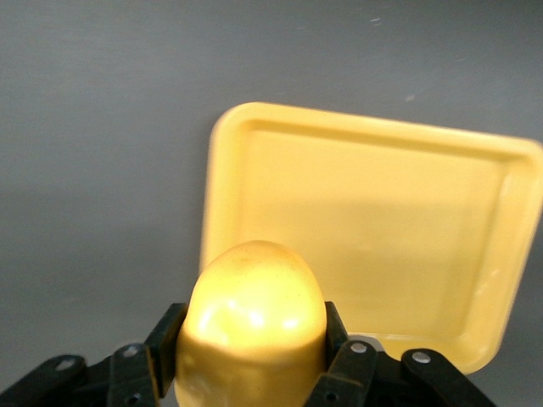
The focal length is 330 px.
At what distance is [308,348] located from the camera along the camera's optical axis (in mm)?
122

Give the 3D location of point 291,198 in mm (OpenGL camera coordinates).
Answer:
(18, 8, -336)

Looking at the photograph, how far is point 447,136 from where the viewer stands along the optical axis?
30.9 cm

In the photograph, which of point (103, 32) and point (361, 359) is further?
point (103, 32)

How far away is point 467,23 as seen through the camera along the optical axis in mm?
314

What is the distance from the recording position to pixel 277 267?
13.1 cm

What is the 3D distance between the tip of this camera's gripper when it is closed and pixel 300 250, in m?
0.190

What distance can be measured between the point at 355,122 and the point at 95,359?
0.371 m

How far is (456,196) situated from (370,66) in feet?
0.542

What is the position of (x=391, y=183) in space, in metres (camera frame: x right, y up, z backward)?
(0.122, 0.025, -0.342)

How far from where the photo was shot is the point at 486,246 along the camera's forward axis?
368mm

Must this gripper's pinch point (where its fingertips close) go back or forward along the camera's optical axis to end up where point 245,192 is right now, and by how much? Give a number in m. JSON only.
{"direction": "forward", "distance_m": 0.166}

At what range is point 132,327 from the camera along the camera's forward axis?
1.166 ft

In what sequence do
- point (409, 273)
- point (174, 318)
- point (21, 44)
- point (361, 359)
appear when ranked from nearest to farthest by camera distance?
point (361, 359) → point (174, 318) → point (21, 44) → point (409, 273)

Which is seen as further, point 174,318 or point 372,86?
point 372,86

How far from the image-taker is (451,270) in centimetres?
37.2

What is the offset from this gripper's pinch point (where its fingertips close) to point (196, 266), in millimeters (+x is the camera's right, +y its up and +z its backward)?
(-72, -1, -182)

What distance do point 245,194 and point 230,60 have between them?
0.127 m

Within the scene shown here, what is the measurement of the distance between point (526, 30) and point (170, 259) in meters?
0.422

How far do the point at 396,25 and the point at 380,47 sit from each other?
0.081ft

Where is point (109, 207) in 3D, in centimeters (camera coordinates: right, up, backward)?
(-16.3, 0.0, -32.4)

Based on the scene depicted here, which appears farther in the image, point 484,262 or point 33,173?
point 484,262

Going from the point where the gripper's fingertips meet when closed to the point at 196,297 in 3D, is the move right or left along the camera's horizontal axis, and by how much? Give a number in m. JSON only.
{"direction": "left", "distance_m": 0.021}

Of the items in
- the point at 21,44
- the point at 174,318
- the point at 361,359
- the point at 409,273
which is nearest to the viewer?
the point at 361,359

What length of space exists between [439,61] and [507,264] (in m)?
0.231

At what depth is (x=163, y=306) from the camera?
1.158 ft

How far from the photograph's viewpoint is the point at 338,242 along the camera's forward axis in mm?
352
